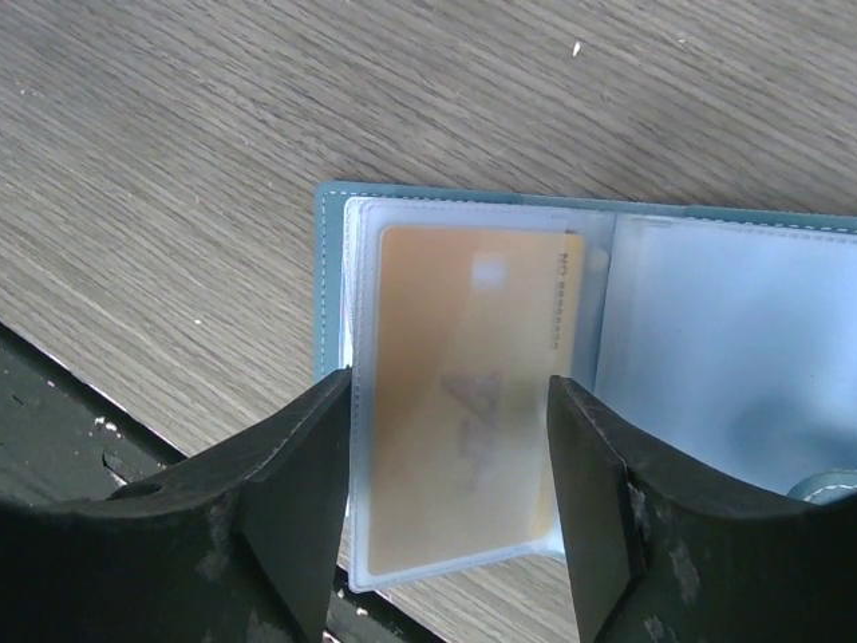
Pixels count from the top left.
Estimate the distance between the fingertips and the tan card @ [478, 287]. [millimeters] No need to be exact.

Roughly 30 millimeters.

